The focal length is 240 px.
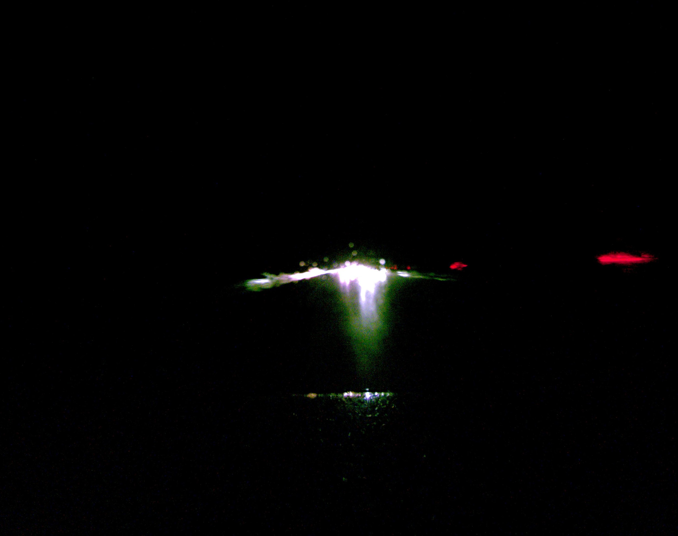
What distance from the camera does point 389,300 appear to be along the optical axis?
1143cm

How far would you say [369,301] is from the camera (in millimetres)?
11605

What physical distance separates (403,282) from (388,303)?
12.9 meters

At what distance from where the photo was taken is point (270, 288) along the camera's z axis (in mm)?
16561

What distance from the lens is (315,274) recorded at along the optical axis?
45.1m

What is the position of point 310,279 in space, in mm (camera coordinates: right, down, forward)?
(-4435, 1248, 34977)

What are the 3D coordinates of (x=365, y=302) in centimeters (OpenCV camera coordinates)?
(119, 150, 1110)

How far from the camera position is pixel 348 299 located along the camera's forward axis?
41.3ft

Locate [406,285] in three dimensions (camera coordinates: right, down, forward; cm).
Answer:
(550, 122, 1971)

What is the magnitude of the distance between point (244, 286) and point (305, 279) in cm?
2022

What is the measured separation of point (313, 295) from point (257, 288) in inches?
134

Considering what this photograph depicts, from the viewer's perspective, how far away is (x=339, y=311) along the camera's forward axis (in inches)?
364

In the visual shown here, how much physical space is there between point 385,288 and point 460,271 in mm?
9543

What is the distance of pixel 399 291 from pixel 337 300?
5.14 meters

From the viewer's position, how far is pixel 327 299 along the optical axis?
1271 cm

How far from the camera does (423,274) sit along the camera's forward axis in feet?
108

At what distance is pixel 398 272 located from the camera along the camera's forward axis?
158ft
